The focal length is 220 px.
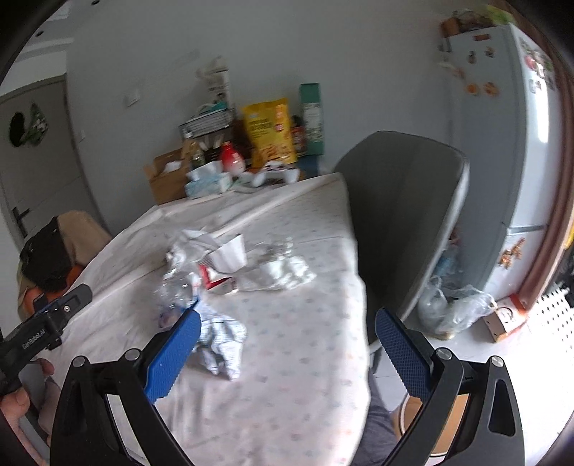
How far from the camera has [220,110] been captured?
0.83m

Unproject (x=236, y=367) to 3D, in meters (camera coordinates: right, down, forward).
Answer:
(-0.052, 0.125, 0.198)

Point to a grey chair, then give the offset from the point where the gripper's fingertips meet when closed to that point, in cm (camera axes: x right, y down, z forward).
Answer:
(405, 215), offset (28.4, -11.1, 34.4)

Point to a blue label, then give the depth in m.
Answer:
(175,286), 0.282 m

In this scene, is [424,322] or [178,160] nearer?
[178,160]

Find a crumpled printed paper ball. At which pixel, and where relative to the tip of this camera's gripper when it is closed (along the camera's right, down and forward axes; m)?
(220, 340), offset (-0.068, 0.059, 0.071)

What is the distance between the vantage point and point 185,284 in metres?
0.28

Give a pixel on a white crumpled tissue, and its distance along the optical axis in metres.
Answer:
[283, 272], 0.310 metres

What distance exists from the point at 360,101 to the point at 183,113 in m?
0.93

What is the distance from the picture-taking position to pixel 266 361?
219 millimetres

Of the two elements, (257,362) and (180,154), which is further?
(180,154)

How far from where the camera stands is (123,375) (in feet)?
0.16

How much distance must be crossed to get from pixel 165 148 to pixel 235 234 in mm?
1034

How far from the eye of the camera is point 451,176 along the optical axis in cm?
32.4

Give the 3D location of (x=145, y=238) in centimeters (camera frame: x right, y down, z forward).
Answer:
(-38.6, -2.0, 51.4)

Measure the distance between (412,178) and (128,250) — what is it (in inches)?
29.57

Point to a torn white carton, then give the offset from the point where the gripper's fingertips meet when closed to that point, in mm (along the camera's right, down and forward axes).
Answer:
(229,252), offset (-94, -25, 220)

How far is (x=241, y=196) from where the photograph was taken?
628 millimetres

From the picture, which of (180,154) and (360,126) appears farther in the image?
(360,126)

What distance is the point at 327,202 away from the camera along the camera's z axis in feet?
1.72

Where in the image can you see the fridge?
[502, 143]

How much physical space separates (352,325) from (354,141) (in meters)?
0.98

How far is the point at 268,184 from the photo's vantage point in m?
0.68
